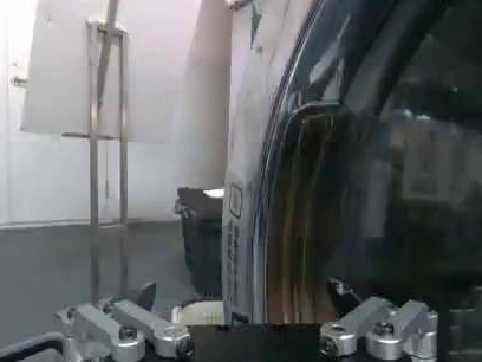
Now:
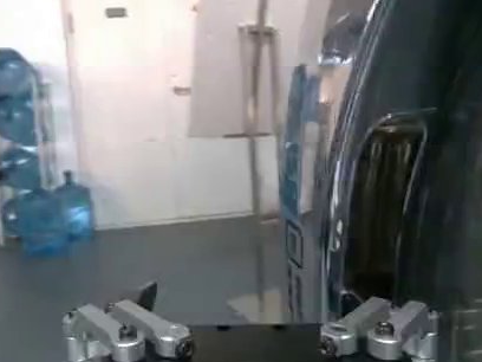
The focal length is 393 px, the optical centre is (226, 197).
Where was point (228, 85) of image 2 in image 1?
[71, 81]
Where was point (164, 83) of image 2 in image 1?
[4, 72]
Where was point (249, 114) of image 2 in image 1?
[93, 115]
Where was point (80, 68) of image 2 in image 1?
out of view
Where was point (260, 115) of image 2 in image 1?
[104, 117]
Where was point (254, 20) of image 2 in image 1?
[104, 18]
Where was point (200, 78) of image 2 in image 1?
[38, 68]
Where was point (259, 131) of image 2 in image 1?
[103, 134]
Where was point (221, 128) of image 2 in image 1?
[61, 126]
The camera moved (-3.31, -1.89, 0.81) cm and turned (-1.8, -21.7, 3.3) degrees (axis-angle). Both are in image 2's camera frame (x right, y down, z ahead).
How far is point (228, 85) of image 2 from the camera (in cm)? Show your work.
Match in image 1: (71, 81)
Lens distortion: small
Without the rotation = (71, 81) rotated by (1.8, 21.7, -3.3) degrees = (220, 81)
Shift in x = 220 − 228 = -8 px, too small to triangulate
Depth by eye ≈ 140.5 cm
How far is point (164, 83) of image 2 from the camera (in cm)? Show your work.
Match in image 1: (4, 72)
Lens distortion: small
Without the rotation = (4, 72) rotated by (1.8, 21.7, -3.3) degrees = (165, 82)
Shift in x = 165 − 164 = 1 px, too small to triangulate
Depth by eye ≈ 316.8 cm
